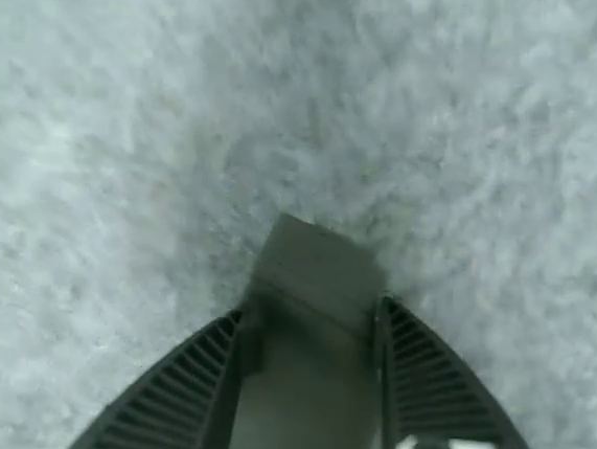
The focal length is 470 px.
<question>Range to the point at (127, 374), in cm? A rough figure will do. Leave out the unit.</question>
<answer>14</answer>
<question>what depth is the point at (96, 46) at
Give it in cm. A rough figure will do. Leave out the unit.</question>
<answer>14</answer>
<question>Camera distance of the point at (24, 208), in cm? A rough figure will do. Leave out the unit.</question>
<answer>14</answer>
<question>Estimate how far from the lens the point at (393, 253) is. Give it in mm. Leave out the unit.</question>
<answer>134</answer>
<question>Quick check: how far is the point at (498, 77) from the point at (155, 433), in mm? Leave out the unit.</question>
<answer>121</answer>
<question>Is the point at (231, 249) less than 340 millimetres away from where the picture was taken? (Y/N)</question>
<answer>Y</answer>
